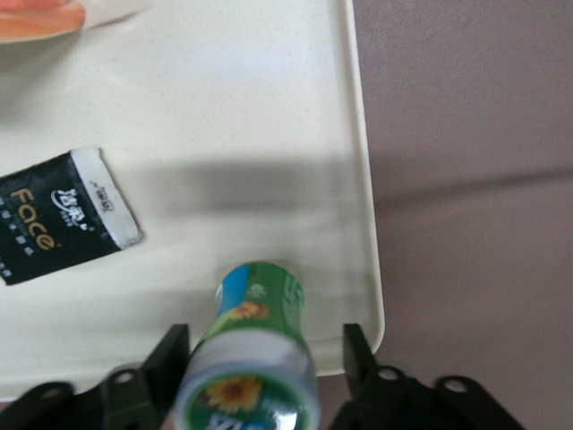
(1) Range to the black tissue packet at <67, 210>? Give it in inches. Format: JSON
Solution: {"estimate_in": 6.5}
